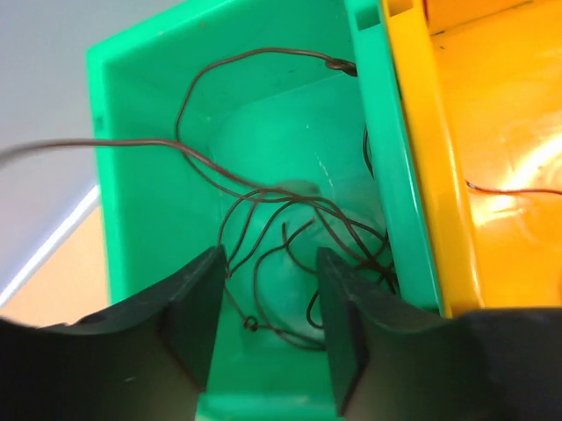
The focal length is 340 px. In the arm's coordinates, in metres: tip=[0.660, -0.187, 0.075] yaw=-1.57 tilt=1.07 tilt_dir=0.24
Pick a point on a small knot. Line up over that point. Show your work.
Small knot: pixel (250, 324)
Spot straight below the gripper: (299, 254)
Offset right in the image ≈ -0.030 m
Offset up in the image ≈ -0.038 m
Image right, in the arm's axes = (cos(yaw), sin(yaw)) = (cos(-1.57), sin(-1.57)) = (0.001, -1.000)
Image up, in the arm's axes = (-sin(yaw), cos(yaw)) = (1.000, 0.001)
Move = offset right × image right + offset up × image up = -0.030 × (0.001, -1.000) + (-0.038) × (1.000, 0.001) = (-0.038, 0.030) m
Target = tip + move = (0.660, -0.187) + (-0.038, 0.030) = (0.622, -0.157) m
Length of the move = √((-0.038)² + 0.030²) = 0.048 m
Lined up to begin with (within 0.02 m)? 0.048 ≥ 0.02, so no
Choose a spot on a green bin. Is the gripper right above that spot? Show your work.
Green bin: pixel (274, 117)
Spot straight below the gripper: (299, 254)
Offset right in the image ≈ -0.011 m
Offset up in the image ≈ 0.075 m
Image right, in the arm's axes = (cos(yaw), sin(yaw)) = (cos(-1.57), sin(-1.57)) = (0.001, -1.000)
Image up, in the arm's axes = (-sin(yaw), cos(yaw)) = (1.000, 0.001)
Move = offset right × image right + offset up × image up = -0.011 × (0.001, -1.000) + 0.075 × (1.000, 0.001) = (0.075, 0.011) m
Target = tip + move = (0.660, -0.187) + (0.075, 0.011) = (0.735, -0.176) m
Length of the move = √(0.075² + 0.011²) = 0.076 m
Lined up (within 0.02 m)? 0.076 ≥ 0.02, so no
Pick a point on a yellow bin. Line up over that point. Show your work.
Yellow bin: pixel (479, 61)
Spot straight below the gripper: (299, 254)
Offset right in the image ≈ 0.089 m
Offset up in the image ≈ 0.084 m
Image right, in the arm's axes = (cos(yaw), sin(yaw)) = (cos(-1.57), sin(-1.57)) = (0.001, -1.000)
Image up, in the arm's axes = (-sin(yaw), cos(yaw)) = (1.000, 0.001)
Move = offset right × image right + offset up × image up = 0.089 × (0.001, -1.000) + 0.084 × (1.000, 0.001) = (0.084, -0.089) m
Target = tip + move = (0.660, -0.187) + (0.084, -0.089) = (0.744, -0.276) m
Length of the move = √(0.084² + (-0.089)²) = 0.122 m
Lined up to begin with (within 0.02 m)? 0.122 ≥ 0.02, so no
